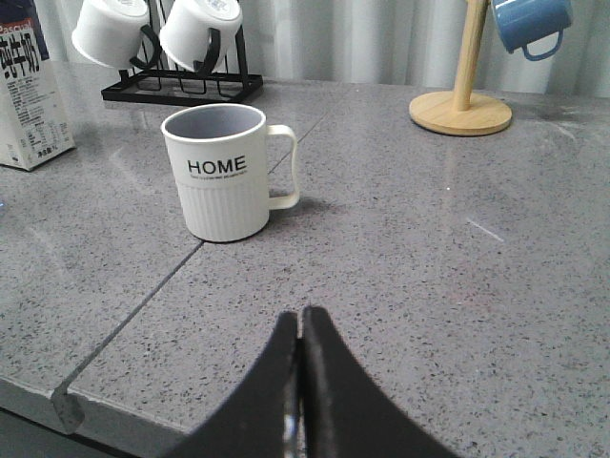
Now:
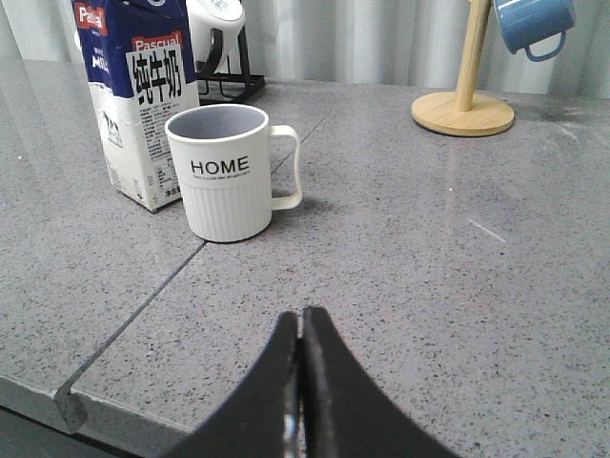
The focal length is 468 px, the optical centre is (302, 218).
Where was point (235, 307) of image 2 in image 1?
[233, 307]
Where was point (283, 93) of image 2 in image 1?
[281, 93]
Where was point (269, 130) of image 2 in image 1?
[266, 129]
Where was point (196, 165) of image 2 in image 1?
[193, 165]
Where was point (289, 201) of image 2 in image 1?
[286, 201]
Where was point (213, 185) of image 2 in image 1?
[210, 185]
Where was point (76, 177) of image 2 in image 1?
[74, 177]
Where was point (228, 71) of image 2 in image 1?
[225, 70]
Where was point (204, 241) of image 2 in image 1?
[201, 241]
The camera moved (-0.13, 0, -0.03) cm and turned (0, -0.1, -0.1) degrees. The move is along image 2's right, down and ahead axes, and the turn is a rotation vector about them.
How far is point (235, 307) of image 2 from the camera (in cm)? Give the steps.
Match in image 1: (233, 307)
Lens distortion: small
With the camera's turn undone = (233, 307) rotated by (0, 0.1, 0.1) degrees = (234, 307)
Disparity in x = 234 − 235 = -1 px, too small to triangulate
Depth ≈ 33.3 cm
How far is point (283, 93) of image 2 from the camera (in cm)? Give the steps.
Match in image 1: (281, 93)
Lens distortion: small
With the camera's turn undone = (281, 93) rotated by (0, 0.1, 0.1) degrees = (282, 93)
Disparity in x = 282 − 283 = -1 px, too small to triangulate
Depth ≈ 72.9 cm
